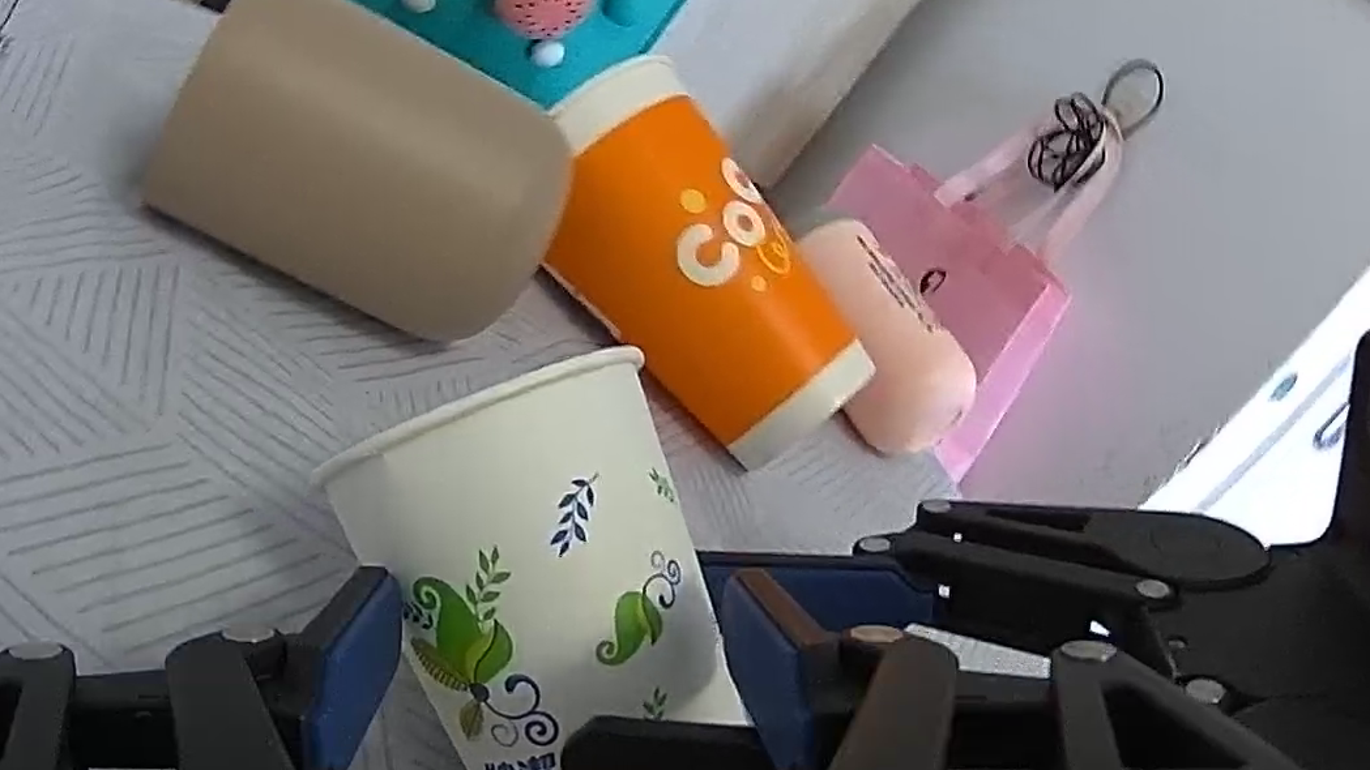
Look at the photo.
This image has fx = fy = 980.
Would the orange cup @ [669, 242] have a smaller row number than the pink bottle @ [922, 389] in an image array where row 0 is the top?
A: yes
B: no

A

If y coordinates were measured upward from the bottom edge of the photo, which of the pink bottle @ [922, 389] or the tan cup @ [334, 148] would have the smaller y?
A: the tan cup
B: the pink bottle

B

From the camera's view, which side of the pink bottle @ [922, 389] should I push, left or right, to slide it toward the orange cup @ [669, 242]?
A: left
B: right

B

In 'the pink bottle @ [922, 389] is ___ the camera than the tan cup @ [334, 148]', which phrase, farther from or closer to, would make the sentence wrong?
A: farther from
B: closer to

B

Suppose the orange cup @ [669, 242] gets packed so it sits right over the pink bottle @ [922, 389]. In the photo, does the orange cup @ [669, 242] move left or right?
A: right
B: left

A

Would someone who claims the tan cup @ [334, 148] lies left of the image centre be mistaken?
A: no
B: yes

A

